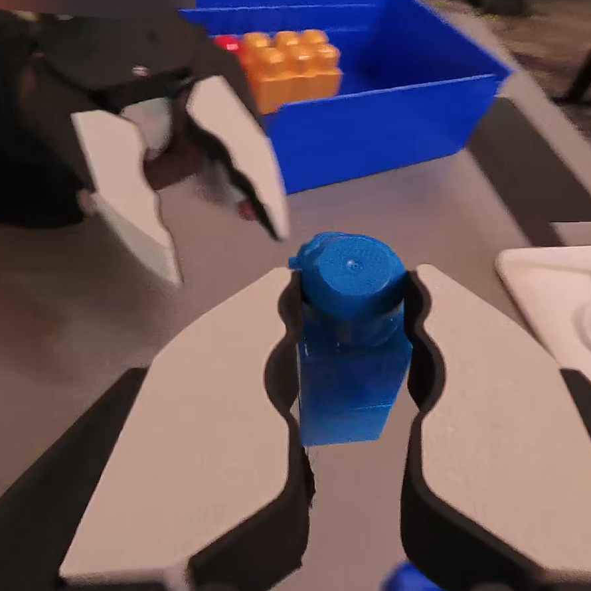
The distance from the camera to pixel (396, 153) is fifty-four centimetres.
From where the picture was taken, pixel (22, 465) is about thirty-one centimetres away.
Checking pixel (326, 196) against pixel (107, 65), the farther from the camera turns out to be pixel (326, 196).
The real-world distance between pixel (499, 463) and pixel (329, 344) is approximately seven centimetres.
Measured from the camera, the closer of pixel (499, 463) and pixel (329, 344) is pixel (499, 463).
